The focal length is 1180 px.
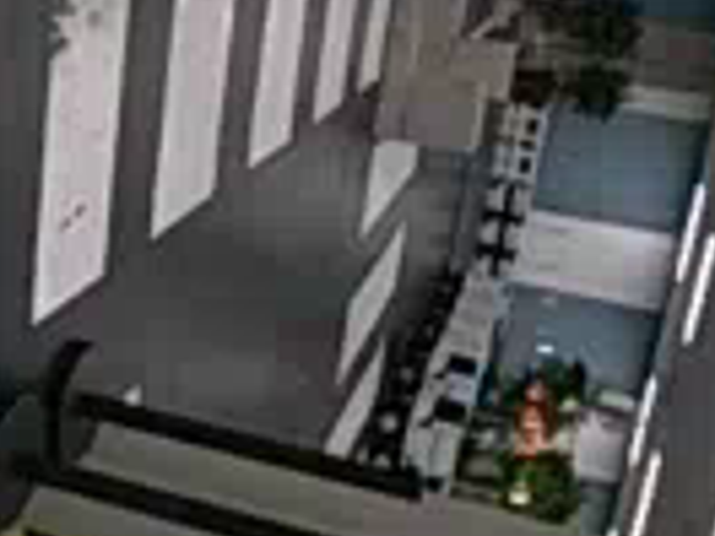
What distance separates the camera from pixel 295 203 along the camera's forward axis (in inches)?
200.49

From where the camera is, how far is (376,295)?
26.898 ft

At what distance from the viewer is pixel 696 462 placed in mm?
10610

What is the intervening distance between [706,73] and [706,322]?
3.57 m

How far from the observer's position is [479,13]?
31.069 ft

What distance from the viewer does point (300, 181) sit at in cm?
507.0

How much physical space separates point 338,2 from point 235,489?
8.485 ft

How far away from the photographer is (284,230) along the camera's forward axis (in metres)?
4.96

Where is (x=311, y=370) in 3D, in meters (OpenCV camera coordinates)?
(-0.271, 0.549, 6.393)

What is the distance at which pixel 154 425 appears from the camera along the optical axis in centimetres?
289.0

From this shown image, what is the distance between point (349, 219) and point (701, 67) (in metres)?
8.66

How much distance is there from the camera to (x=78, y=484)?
8.196ft

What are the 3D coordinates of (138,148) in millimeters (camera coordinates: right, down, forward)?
(-578, -313, 3034)

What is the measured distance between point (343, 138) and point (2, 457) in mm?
3539

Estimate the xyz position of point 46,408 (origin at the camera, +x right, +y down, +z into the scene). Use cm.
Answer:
(-75.2, 34.2, 276.7)

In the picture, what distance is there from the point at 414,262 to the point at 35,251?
24.922ft

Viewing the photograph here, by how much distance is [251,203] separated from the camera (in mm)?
4320

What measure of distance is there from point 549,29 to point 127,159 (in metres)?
11.87
